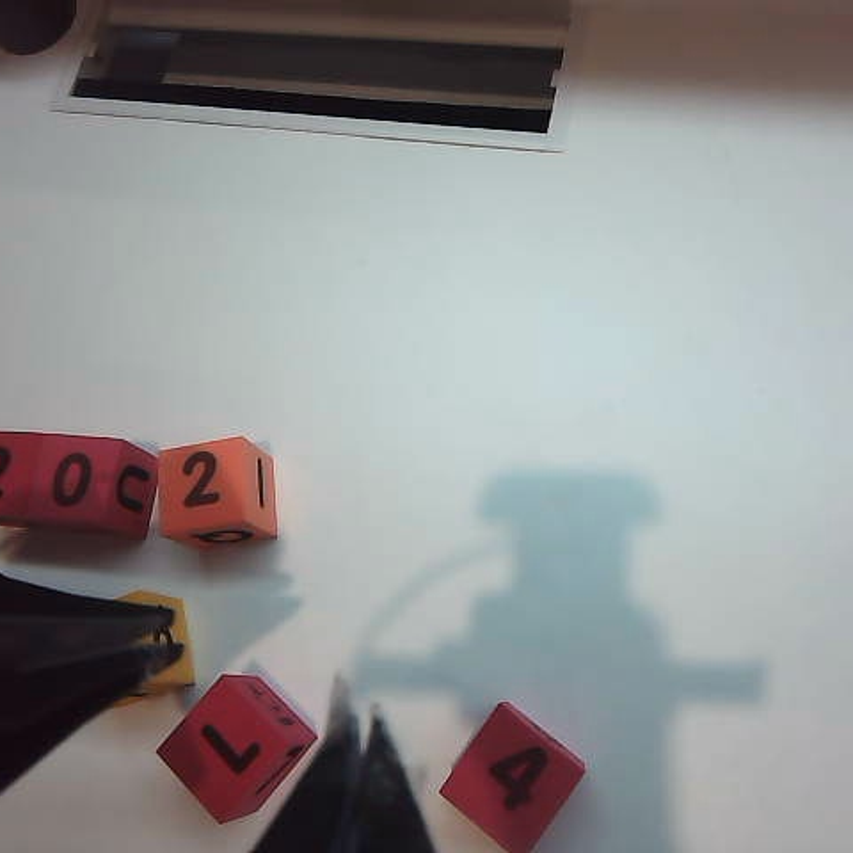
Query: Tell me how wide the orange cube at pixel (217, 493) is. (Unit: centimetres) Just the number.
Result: 6.6
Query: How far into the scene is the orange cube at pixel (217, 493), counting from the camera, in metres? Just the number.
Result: 0.454
